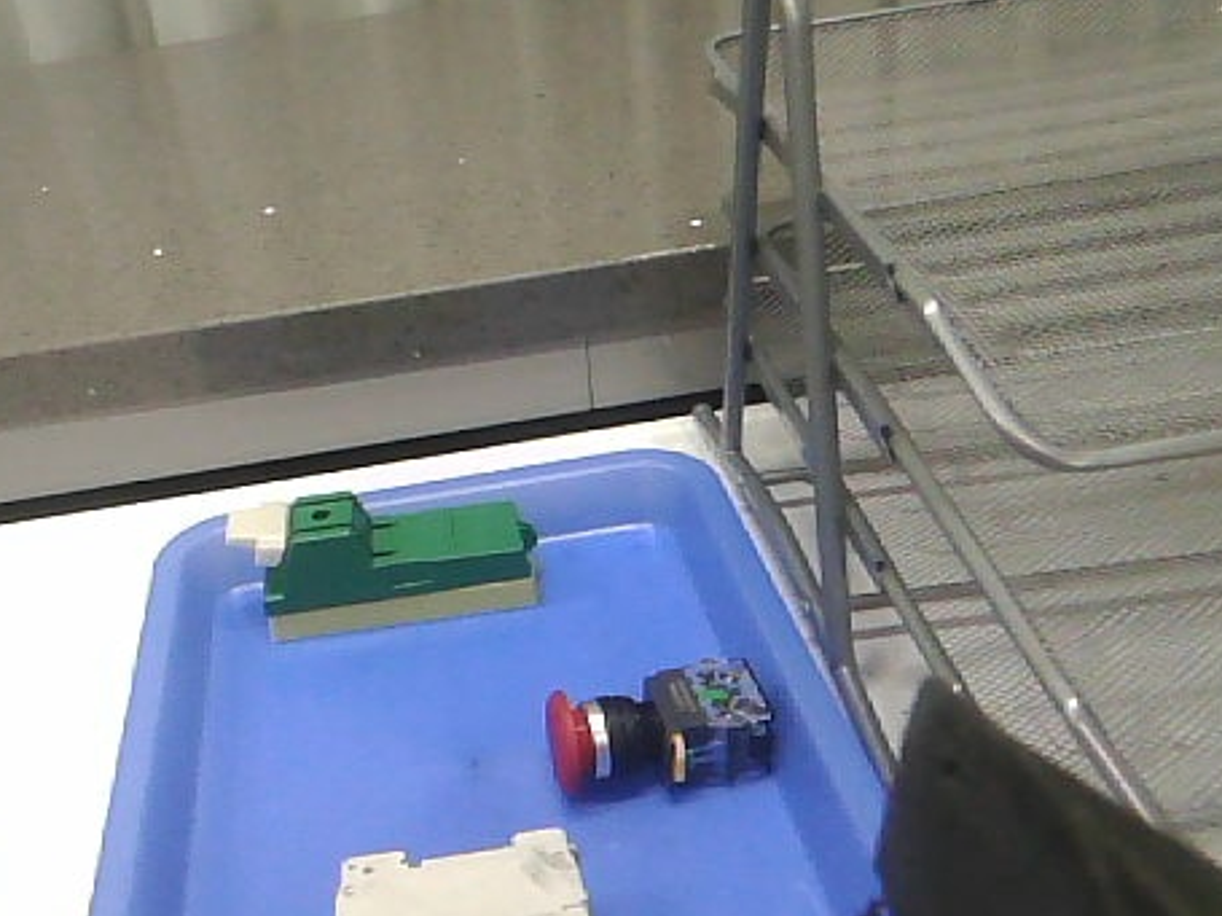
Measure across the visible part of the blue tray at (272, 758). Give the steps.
Actual span: about 25.8 cm
Edge pixels: (100, 868), (861, 747)
Span in pixels = sqrt((861 - 100)^2 + (868 - 747)^2) = 771 px
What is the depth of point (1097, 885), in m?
0.077
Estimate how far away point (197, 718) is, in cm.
53.8
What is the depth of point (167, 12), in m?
1.176
